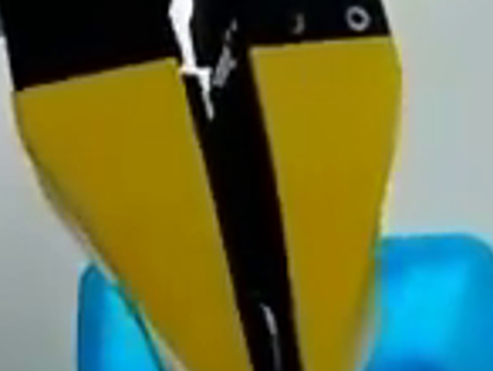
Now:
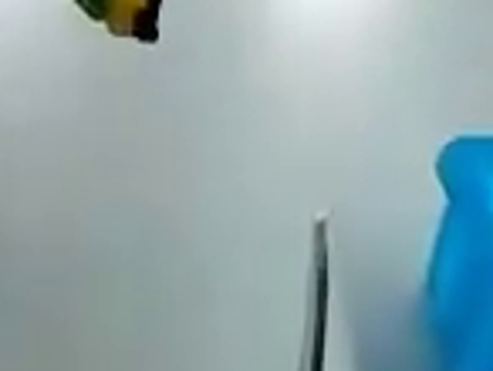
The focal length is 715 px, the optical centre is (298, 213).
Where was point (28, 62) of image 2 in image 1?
out of view
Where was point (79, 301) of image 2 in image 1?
out of view
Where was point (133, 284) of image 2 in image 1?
out of view
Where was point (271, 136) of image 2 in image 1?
[14, 236]
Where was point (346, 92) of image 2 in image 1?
hidden
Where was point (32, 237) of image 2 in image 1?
out of view
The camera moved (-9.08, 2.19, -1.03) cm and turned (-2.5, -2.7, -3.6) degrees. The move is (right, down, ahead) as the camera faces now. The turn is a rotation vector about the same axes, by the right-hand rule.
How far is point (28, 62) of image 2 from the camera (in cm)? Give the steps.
Same point in image 1: out of view, so can't triangulate
Estimated depth ≈ 31.4 cm
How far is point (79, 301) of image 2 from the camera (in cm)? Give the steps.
Same point in image 1: out of view, so can't triangulate
Estimated depth ≈ 21.3 cm
